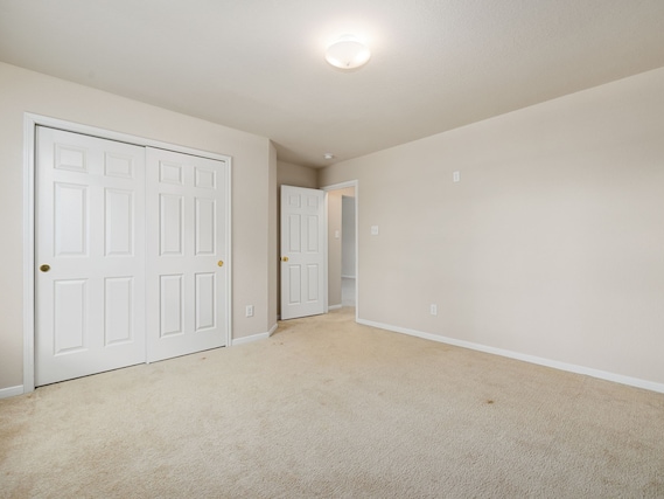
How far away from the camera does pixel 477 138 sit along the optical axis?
3505 mm

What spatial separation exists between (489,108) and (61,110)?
3775 mm

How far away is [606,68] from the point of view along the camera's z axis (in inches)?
95.5

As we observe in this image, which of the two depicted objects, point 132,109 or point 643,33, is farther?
point 132,109

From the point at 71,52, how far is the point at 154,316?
2.23 m

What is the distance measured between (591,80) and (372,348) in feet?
10.3

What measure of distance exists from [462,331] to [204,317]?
9.41ft

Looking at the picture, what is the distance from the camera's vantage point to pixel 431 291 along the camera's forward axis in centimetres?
394

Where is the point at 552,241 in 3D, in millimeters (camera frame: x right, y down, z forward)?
(2063, -76, 2974)

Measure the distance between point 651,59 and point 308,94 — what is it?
8.55 ft

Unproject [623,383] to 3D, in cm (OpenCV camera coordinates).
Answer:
(238, 109, 258)

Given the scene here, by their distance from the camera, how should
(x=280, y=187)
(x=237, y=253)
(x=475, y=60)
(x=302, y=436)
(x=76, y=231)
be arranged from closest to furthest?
(x=302, y=436), (x=475, y=60), (x=76, y=231), (x=237, y=253), (x=280, y=187)

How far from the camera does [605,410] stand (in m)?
2.17

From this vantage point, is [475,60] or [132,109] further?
[132,109]

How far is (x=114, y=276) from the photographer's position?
3.01m

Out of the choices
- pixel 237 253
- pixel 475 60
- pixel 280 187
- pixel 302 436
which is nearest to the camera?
pixel 302 436

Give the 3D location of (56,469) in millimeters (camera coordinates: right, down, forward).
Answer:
(-1386, 1107, 1676)

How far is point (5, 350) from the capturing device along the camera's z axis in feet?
8.20

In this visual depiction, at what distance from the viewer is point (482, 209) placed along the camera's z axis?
11.4 feet

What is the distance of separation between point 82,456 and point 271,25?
8.77ft

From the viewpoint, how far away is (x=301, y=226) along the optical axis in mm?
5144

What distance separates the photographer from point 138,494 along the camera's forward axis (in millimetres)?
1490

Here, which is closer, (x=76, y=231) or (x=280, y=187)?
(x=76, y=231)
